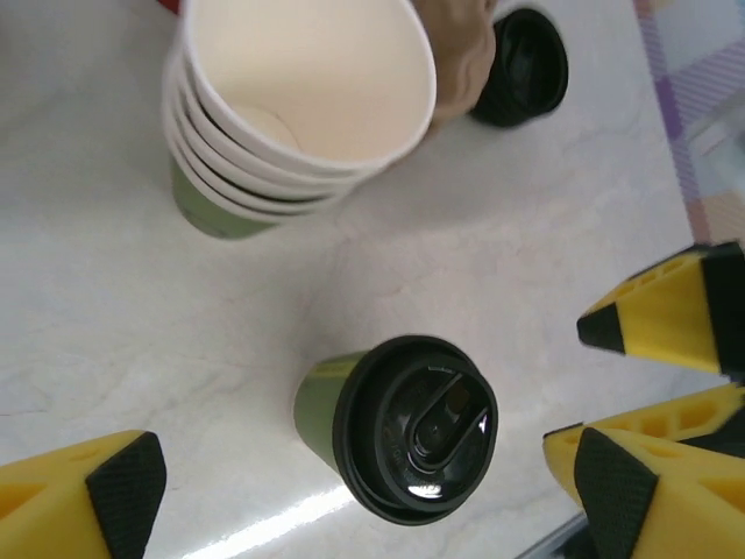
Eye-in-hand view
<question>If a function returns true when its first argument is farther from the camera, does `check(the loose black lid near x=525, y=66, the lidded cup near x=409, y=430)` return true?</question>
<answer>Yes</answer>
<question>Is a rightward sweep from the image centre the one that risks meeting the loose black lid near x=525, y=66?</question>
<answer>Yes</answer>
<question>After a 180-degree roll of the camera about its lens axis, is the lidded cup near x=409, y=430 pictured to the left or right of the loose black lid near x=525, y=66?</question>
<answer>Right</answer>
<question>If the screen darkens row by row starting at the top, which of the lidded cup near x=409, y=430 or the loose black lid near x=525, y=66 goes dark first?</question>
<answer>The loose black lid</answer>
